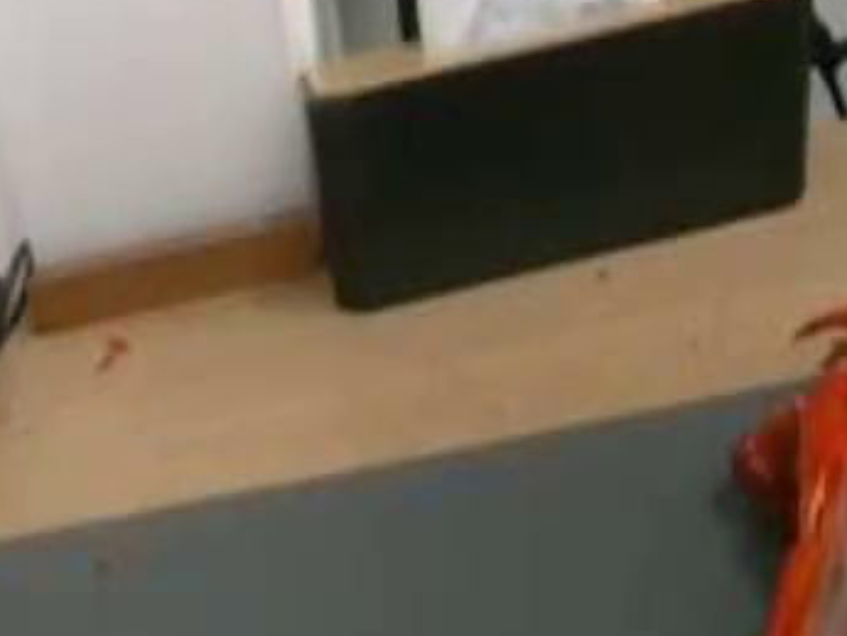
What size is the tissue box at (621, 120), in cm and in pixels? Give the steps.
Real span: about 22.6 cm
Endpoints: (320, 192), (809, 76)
Apparent span = sqrt((809 - 320)^2 + (192 - 76)^2) = 503 px
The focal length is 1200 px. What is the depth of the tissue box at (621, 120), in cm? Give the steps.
Distance = focal length * real span / apparent span = 1200 * 22.6 / 503 = 53.9 cm
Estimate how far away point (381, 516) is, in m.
0.407
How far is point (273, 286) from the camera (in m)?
0.608
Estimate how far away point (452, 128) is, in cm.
52.9
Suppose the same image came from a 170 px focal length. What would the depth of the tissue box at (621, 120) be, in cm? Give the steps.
Distance = focal length * real span / apparent span = 170 * 22.6 / 503 = 7.6 cm
